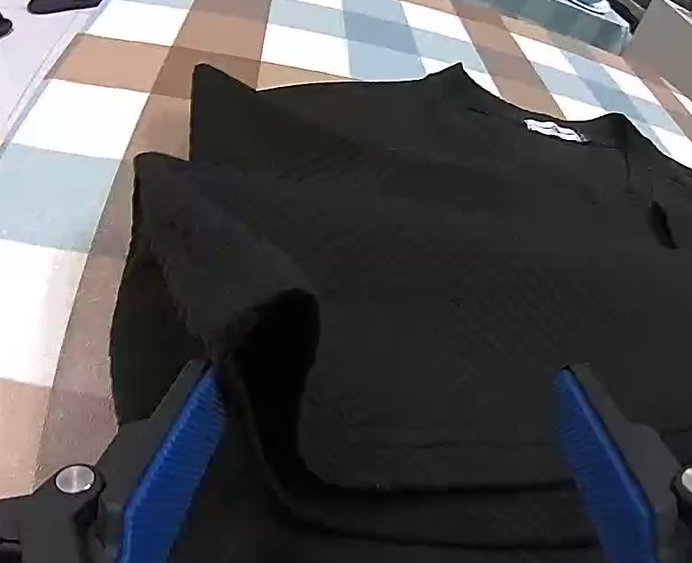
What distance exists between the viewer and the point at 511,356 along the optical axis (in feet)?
0.670

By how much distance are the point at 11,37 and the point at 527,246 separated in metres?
1.346

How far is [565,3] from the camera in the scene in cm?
107.0

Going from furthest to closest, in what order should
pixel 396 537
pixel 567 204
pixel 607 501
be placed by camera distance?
pixel 567 204, pixel 396 537, pixel 607 501

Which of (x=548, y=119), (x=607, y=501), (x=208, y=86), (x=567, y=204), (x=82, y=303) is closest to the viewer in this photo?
(x=607, y=501)

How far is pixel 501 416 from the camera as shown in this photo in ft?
0.609

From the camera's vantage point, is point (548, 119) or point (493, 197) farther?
point (548, 119)

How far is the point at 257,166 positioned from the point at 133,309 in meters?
0.106

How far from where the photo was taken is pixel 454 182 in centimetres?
29.4

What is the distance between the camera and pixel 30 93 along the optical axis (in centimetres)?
94.1

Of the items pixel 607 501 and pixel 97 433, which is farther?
pixel 97 433

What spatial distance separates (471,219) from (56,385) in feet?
0.606

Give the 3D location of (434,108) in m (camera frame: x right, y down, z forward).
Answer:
(0.059, -0.116, 0.351)

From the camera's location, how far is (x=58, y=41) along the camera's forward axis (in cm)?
108.3

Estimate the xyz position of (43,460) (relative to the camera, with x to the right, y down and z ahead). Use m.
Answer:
(-0.103, 0.063, 0.158)

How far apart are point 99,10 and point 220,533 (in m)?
0.373

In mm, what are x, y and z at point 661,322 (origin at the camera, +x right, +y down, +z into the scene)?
(150, 23, 229)

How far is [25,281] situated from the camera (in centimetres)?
19.7

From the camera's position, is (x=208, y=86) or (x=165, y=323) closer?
(x=165, y=323)

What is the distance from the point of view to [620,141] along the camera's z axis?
41.2 centimetres

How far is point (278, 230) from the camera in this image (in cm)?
20.7

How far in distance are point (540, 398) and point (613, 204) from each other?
206 millimetres

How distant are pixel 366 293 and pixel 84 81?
0.730ft
